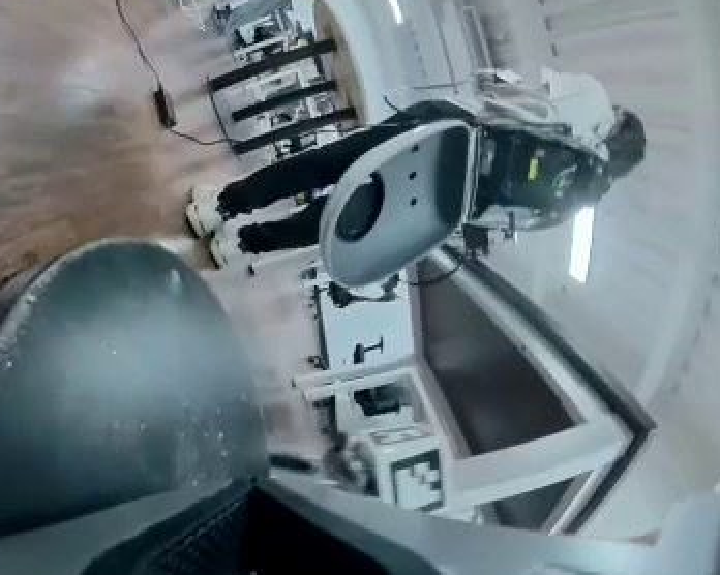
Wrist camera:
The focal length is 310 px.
Is the surface at (191, 71) nearer to the camera than the surface at (228, 75), or the other way round? The surface at (191, 71).
Ranking the surface at (512, 387) and the surface at (234, 228) by distance from the camera, which comes out farther? The surface at (234, 228).
Guess how far the surface at (141, 180) is from the lens. About 508 millimeters.
How far is the surface at (234, 154) from me, looking through this camera? About 1505 millimeters.
Could you check if the surface at (458, 412) is closer to the camera than 600 millimeters? No.
What's the length of the vector from the surface at (234, 228) to the surface at (234, 154)? About 908 millimeters.
Tell me how far it is between the surface at (512, 387) and the surface at (141, 180). About 905 millimeters.
